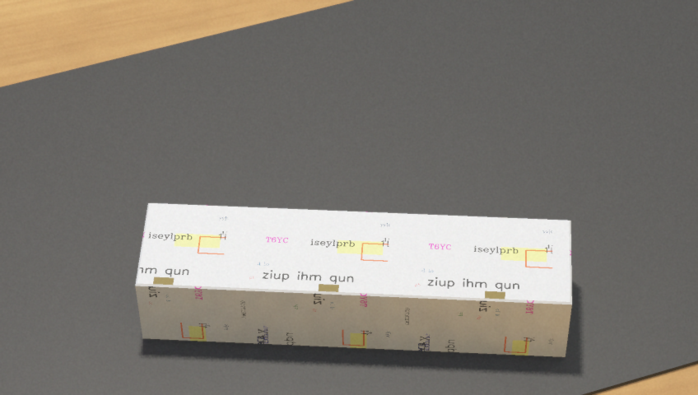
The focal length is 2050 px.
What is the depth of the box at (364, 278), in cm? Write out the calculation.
Physical size: about 18.6 cm
Endpoints: (137, 269), (571, 288)
Size in pixels = sqrt((571 - 137)^2 + (288 - 269)^2) = 434 px
Depth = focal length * physical size / size in pixels = 2050 * 18.6 / 434 = 87.9 cm
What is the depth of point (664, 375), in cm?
89.9
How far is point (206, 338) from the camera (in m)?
0.906
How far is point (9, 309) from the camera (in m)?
0.921
